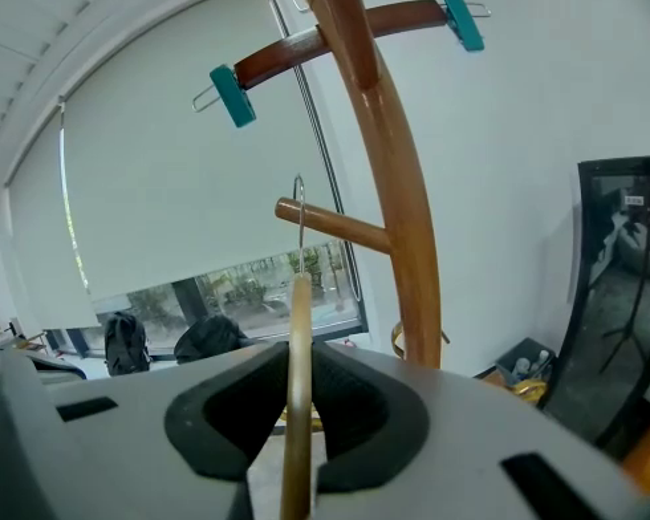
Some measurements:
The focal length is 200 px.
| farther target (the coat stand @ (x=399, y=185), the surface at (x=259, y=301)) | the surface at (x=259, y=301) |
| spatial distance the coat stand @ (x=399, y=185) to the surface at (x=185, y=159) | 103 cm |
| the surface at (x=185, y=159) depth (from camera) | 74 cm |
| the surface at (x=174, y=223) z-depth | 81 cm |
| the surface at (x=474, y=307) z-depth | 74 cm |
| direct distance the surface at (x=304, y=133)–the surface at (x=174, y=223) | 75 cm |
| measured distance the surface at (x=289, y=94) to the surface at (x=259, y=301) | 112 cm |
